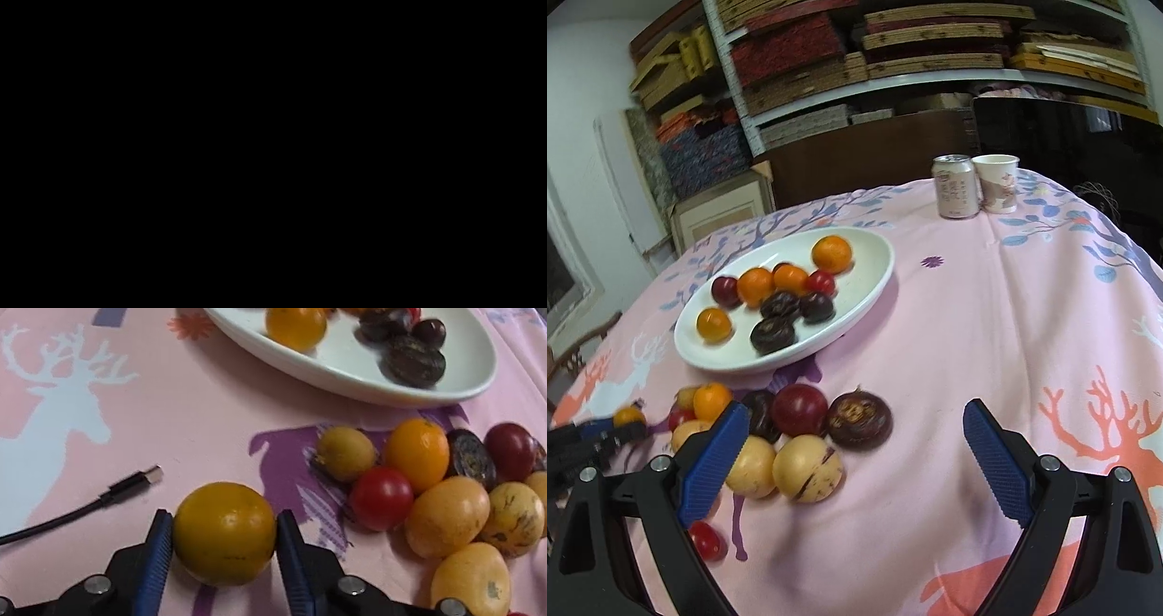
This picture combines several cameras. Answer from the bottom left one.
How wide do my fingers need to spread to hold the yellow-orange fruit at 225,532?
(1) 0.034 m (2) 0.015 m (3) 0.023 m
(1)
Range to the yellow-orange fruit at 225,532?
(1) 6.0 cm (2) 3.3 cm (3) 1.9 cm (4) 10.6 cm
(4)
